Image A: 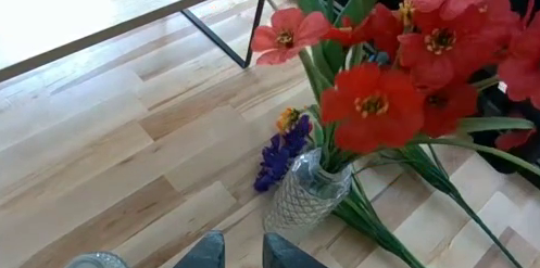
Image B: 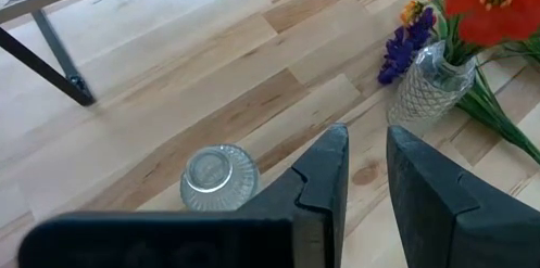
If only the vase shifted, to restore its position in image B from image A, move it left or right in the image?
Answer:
right
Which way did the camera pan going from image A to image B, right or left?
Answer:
left
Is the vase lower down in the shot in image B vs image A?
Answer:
no
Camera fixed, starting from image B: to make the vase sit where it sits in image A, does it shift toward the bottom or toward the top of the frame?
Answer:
toward the bottom
